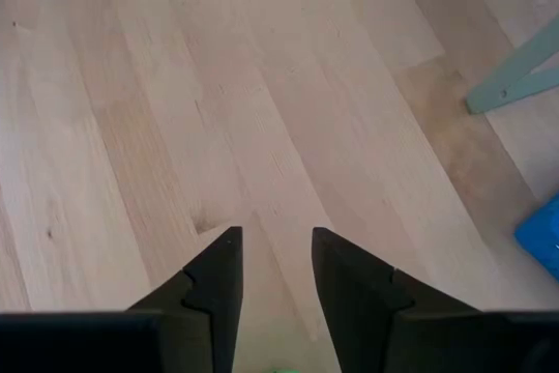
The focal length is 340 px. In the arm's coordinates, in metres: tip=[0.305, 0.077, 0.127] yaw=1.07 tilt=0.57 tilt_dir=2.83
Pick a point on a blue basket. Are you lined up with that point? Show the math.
Blue basket: pixel (542, 237)
Spot straight below the gripper: (287, 249)
Gap right in the picture ≈ 0.159 m
Gap up in the picture ≈ 0.007 m
Picture right, in the arm's axes = (cos(yaw), sin(yaw)) = (cos(1.07), sin(1.07)) = (0.480, 0.877)
Picture up, in the arm's axes = (-sin(yaw), cos(yaw)) = (-0.877, 0.480)
Move = gap right * picture right + gap up * picture up = 0.159 * (0.480, 0.877) + 0.007 * (-0.877, 0.480) = (0.070, 0.143) m
New position = tip + move = (0.305, 0.077) + (0.070, 0.143) = (0.375, 0.220) m
Distance to move = sqrt(0.070^2 + 0.143^2) = 0.159 m
Lined up (within 0.02 m)? 0.159 >= 0.02, so no
